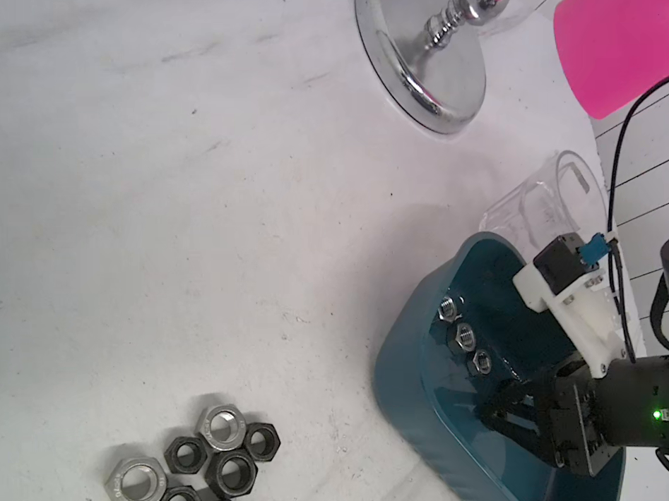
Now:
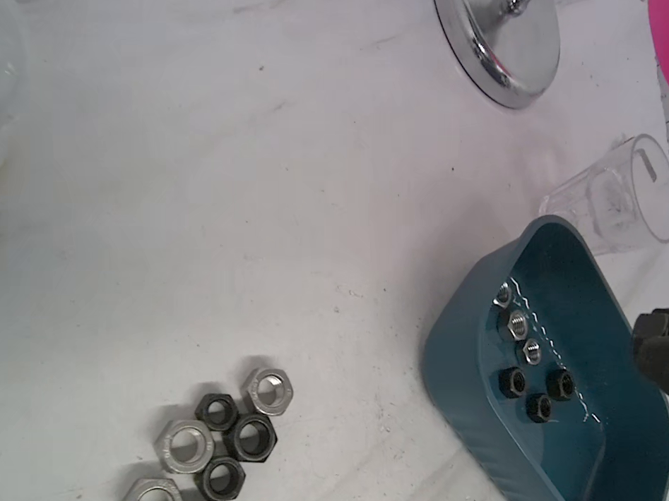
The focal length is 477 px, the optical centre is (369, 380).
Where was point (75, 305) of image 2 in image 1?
[14, 353]
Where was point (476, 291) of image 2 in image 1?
[419, 308]
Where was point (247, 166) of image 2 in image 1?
[185, 205]
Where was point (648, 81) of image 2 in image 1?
[574, 101]
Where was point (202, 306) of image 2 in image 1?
[147, 344]
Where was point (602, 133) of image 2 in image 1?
[534, 151]
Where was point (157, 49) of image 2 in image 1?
[88, 99]
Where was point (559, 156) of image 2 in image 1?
[494, 175]
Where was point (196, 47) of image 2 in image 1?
[127, 96]
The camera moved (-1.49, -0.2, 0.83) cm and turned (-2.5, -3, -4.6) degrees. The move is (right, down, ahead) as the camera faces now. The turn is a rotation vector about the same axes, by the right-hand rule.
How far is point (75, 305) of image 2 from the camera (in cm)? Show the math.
Match in image 1: (14, 353)
Lens distortion: small
Without the rotation = (14, 353) rotated by (2.5, 3, 4.6) degrees = (54, 307)
Disparity in x = 54 − 75 = -21 px
Pixels from centre = 54 − 369 = -315 px
Depth = (focal length × move right − pixels from centre × move ahead) ÷ disparity = (477 × (-1.49) − (-315) × 0.83) ÷ (-21) = (-710.73 − (-261.45)) ÷ (-21) = -449.28 ÷ (-21) = 21.4 cm
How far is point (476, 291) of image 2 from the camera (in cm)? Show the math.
Match in image 1: (419, 308)
Lens distortion: small
Without the rotation = (419, 308) rotated by (2.5, 3, 4.6) degrees = (451, 291)
Disparity in x = 451 − 476 = -25 px
Pixels from centre = 451 − 369 = 82 px
Depth = (focal length × move right − pixels from centre × move ahead) ÷ disparity = (477 × (-1.49) − 82 × 0.83) ÷ (-25) = (-710.73 − 68.06) ÷ (-25) = -778.79 ÷ (-25) = 31.2 cm
